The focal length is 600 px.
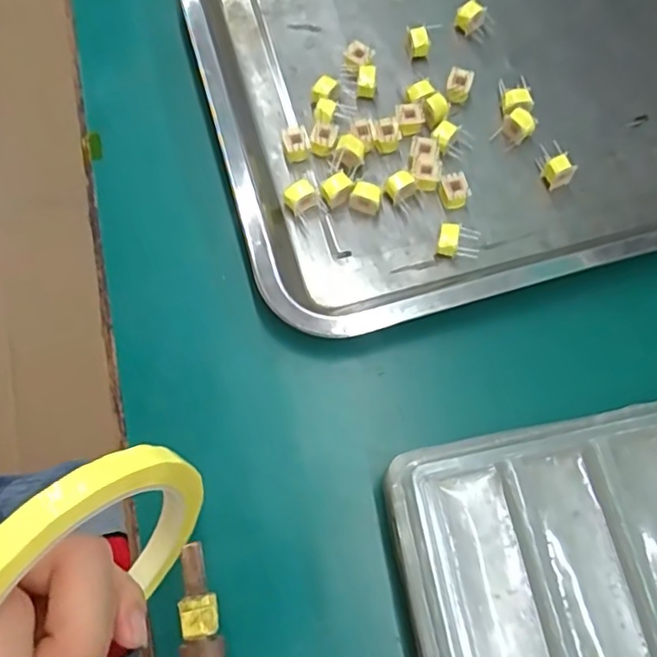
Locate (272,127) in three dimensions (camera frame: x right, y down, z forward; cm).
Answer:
(-3.2, -11.7, 35.3)

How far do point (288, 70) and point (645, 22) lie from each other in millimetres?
234

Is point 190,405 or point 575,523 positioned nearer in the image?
point 575,523

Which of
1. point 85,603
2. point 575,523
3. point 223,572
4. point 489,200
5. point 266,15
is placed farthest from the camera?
point 266,15

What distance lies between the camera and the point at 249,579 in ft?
0.89

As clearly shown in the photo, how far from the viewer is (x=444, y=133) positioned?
0.34 m

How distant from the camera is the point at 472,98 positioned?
359 millimetres

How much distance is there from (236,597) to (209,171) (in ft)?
0.72

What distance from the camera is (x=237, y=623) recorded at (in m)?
0.26

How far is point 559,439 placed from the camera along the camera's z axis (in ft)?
0.80

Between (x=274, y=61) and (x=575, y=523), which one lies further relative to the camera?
(x=274, y=61)

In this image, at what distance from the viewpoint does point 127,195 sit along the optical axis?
0.34 m

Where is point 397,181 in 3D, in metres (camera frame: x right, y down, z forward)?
(0.038, -0.081, 0.330)

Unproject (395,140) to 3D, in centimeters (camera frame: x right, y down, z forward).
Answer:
(3.9, -10.7, 34.3)

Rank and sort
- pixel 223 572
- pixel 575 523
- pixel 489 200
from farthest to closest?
pixel 489 200 → pixel 223 572 → pixel 575 523

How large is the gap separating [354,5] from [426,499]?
0.31 metres

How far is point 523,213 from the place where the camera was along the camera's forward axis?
0.34m

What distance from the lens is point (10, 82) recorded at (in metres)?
1.49

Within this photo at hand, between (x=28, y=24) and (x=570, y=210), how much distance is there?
1.55 metres

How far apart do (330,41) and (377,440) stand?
24.9 cm

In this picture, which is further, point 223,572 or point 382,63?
point 382,63

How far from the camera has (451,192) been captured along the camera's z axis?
0.33m

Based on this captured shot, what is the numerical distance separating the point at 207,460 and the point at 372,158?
0.19m
